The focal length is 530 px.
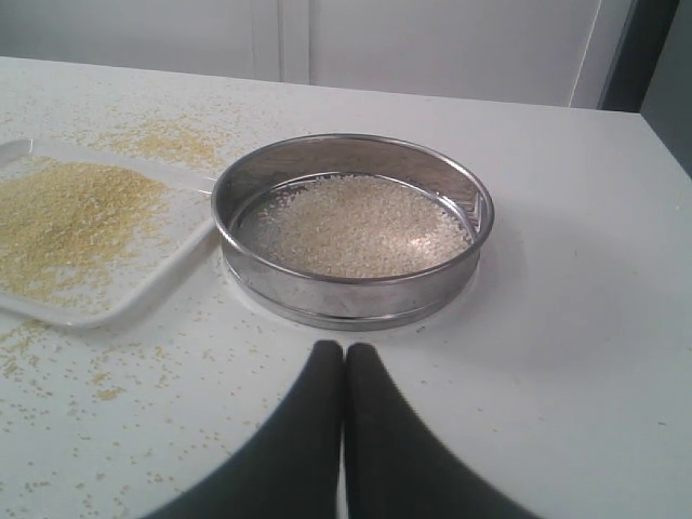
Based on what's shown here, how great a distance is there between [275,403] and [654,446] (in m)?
0.21

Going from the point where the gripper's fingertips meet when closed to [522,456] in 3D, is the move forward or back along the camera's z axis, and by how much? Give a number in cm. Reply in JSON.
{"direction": "forward", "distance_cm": 16.8}

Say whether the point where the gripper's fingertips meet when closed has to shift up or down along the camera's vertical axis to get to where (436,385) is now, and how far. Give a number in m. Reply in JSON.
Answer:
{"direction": "down", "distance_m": 0.059}

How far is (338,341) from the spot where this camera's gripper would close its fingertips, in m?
0.23

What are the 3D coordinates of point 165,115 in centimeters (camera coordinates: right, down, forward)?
(-21.2, -14.3, 63.7)

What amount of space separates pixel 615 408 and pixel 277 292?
0.717 feet

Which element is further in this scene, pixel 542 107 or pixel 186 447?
pixel 542 107

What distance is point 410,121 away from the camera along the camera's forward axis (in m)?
0.64

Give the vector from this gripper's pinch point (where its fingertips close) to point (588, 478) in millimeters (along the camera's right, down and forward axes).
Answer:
(127, 94, 158)

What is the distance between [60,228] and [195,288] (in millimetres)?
138

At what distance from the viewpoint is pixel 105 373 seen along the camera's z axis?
327mm

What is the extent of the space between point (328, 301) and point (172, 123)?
1.229 feet

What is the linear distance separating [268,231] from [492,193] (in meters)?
0.22

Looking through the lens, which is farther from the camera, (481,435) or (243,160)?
(243,160)

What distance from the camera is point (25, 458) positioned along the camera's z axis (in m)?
0.28

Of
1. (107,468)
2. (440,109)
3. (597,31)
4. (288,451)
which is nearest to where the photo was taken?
(288,451)

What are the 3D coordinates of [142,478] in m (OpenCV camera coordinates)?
(-0.103, 0.123, 0.273)

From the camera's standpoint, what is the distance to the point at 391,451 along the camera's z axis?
0.07 m

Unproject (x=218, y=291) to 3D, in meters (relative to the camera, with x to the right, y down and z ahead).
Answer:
(-0.091, 0.041, 0.389)

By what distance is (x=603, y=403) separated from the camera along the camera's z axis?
31.7cm

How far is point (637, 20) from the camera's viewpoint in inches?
31.34

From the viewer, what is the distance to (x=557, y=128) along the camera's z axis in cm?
63.1

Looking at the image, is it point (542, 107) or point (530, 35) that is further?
point (530, 35)

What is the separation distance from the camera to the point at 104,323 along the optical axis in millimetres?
359

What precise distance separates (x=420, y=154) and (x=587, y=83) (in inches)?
21.15

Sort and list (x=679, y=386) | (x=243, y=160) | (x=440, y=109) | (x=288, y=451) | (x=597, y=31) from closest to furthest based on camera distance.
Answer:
(x=288, y=451) < (x=679, y=386) < (x=243, y=160) < (x=440, y=109) < (x=597, y=31)

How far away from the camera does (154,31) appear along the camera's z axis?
909 mm
